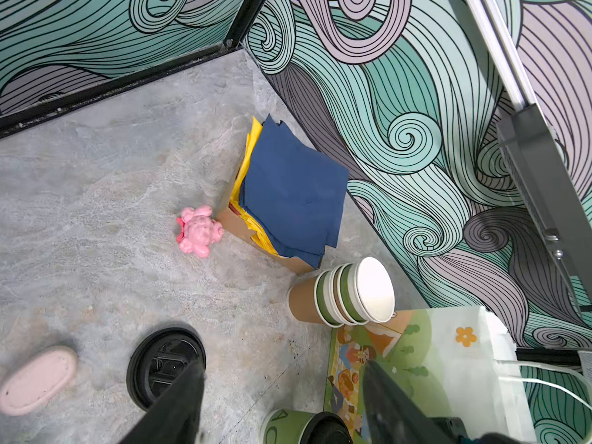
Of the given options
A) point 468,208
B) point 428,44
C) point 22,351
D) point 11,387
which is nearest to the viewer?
point 11,387

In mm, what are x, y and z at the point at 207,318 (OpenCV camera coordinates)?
(-132, 133, 358)

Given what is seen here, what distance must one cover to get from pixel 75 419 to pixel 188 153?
35.2 cm

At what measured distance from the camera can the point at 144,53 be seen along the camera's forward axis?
1.417 ft

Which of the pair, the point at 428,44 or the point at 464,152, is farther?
the point at 464,152

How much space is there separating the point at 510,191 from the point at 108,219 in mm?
786

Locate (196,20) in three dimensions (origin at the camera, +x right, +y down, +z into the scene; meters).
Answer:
(-0.193, -0.361, 0.477)

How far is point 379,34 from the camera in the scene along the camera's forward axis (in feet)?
1.716

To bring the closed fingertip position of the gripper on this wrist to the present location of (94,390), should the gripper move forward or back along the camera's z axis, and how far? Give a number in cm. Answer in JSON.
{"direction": "forward", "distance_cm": 16.4}

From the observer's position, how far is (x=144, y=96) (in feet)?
1.309

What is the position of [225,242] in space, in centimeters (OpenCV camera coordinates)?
(-12.1, 3.4, 41.5)

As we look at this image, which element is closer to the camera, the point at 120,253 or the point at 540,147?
the point at 120,253

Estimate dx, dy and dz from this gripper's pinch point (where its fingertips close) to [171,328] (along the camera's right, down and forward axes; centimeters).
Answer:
(-15.7, 7.6, 22.1)

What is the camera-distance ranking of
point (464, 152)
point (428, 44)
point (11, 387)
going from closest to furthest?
point (11, 387), point (428, 44), point (464, 152)

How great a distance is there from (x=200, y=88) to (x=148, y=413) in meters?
0.527

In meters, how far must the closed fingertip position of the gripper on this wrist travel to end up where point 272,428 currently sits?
0.337

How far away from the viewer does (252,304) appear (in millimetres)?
414

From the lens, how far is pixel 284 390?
0.407 meters

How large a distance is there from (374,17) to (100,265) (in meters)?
0.621

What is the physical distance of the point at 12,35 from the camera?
0.255 m

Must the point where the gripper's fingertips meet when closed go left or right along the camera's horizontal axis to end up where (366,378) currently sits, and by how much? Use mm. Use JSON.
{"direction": "right", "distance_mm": 31}

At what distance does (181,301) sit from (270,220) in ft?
0.592

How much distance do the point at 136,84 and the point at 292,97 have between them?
37.8 cm

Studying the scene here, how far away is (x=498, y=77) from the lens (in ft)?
1.614

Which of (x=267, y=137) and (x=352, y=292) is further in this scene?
(x=267, y=137)

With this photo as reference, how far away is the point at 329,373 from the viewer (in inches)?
18.63

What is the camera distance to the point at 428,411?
32.4cm
